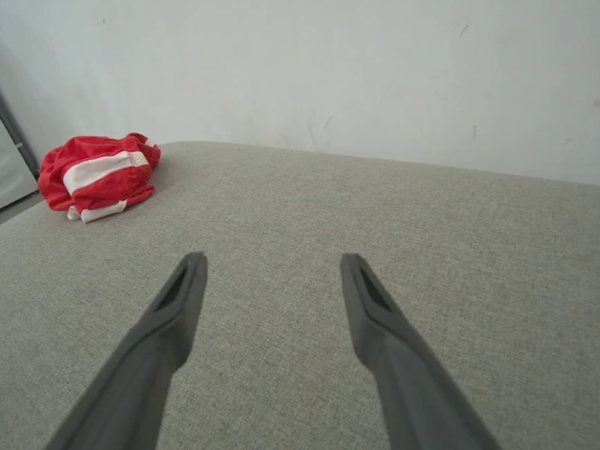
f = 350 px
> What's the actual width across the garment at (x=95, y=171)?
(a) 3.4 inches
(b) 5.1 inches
(b) 5.1 inches
